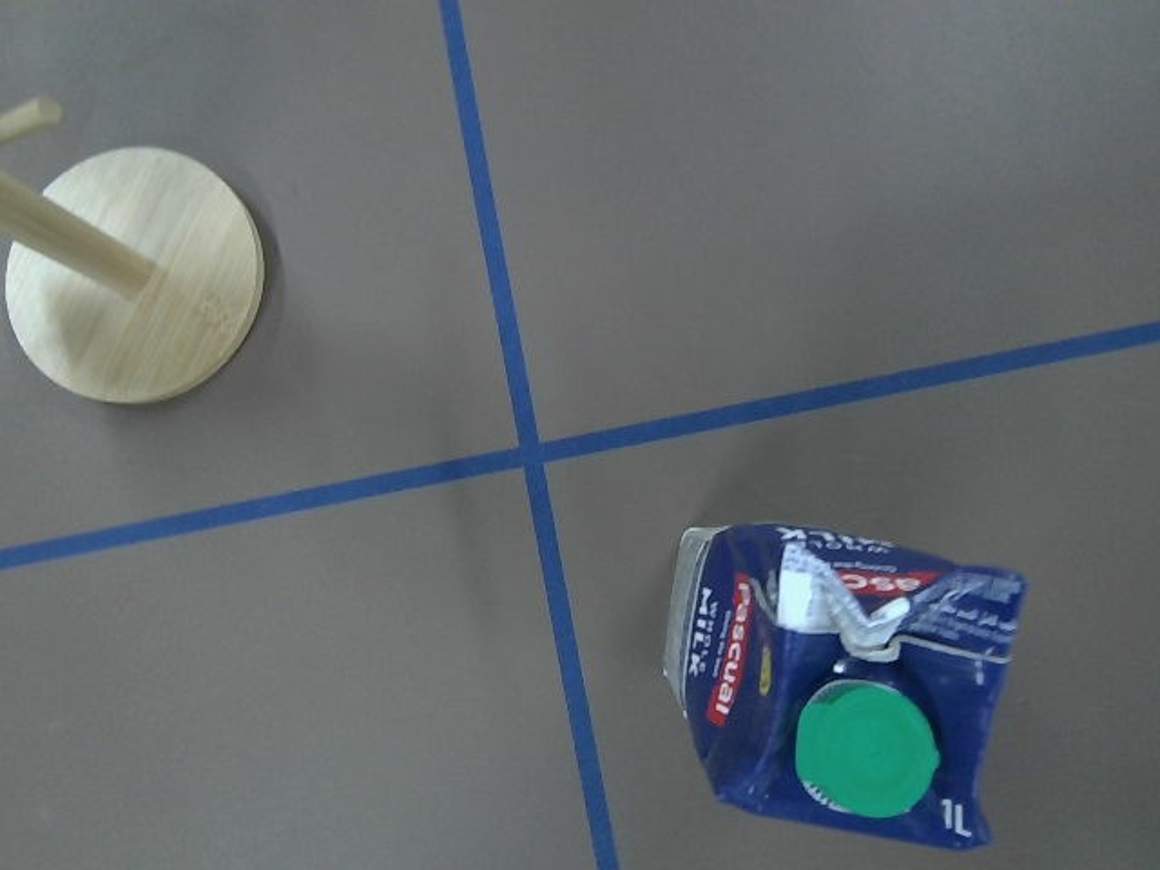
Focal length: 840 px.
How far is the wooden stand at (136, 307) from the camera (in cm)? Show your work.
Physical size ≈ 12.9 cm
Edge pixels: (123, 149), (144, 402)
Apparent size = √((144 - 123)² + (402 - 149)²) = 254 px
Depth = focal length × physical size / apparent size = 840 × 12.9 / 254 = 42.7 cm
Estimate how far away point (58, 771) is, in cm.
40.8
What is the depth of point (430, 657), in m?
0.408
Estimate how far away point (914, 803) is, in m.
0.203
